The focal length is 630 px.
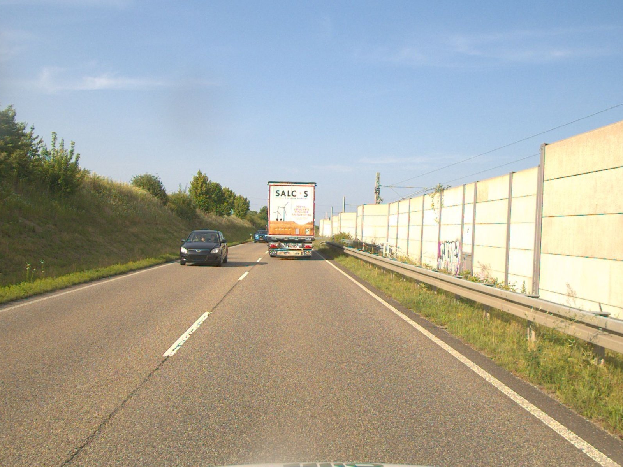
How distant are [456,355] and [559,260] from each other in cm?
1063

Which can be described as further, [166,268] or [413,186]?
[413,186]

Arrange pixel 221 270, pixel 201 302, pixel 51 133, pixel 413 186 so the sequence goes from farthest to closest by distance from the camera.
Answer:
pixel 413 186 → pixel 51 133 → pixel 221 270 → pixel 201 302

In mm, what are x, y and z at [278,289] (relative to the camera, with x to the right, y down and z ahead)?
(-845, 1402, 16400)

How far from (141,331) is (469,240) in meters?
25.7

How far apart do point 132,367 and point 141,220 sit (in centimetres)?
4110

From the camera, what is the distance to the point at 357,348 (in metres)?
8.25

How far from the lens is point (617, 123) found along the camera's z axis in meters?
14.6

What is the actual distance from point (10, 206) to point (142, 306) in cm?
1571

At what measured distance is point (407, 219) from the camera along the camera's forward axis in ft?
162

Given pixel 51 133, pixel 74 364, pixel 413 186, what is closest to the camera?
pixel 74 364

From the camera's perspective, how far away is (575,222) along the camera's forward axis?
54.2 feet

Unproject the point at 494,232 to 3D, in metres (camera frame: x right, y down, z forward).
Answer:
(8.27, -0.02, 28.63)

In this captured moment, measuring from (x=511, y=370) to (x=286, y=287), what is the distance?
408 inches

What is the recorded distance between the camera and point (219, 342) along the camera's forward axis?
8498mm

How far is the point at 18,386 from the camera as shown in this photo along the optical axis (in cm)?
588

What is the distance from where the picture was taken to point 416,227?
45.6 meters

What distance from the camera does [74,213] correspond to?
32.2m

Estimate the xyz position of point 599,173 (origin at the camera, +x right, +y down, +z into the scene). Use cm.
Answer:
(696, -138, 1536)

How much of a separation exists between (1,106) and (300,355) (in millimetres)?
25385

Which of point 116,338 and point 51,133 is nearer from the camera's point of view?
point 116,338

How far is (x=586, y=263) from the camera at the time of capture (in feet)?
51.8

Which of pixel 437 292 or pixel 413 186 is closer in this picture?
pixel 437 292
